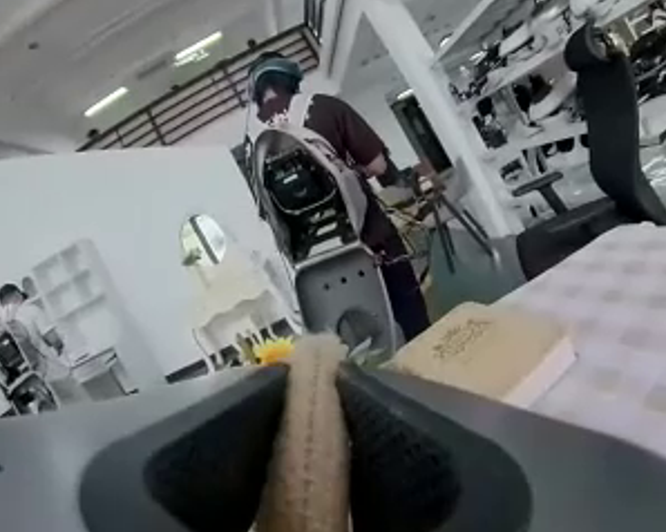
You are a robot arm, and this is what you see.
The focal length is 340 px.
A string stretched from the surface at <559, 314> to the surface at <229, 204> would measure 3.34 m.
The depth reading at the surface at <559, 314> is 0.46 m.
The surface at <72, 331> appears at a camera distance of 3.22 m.
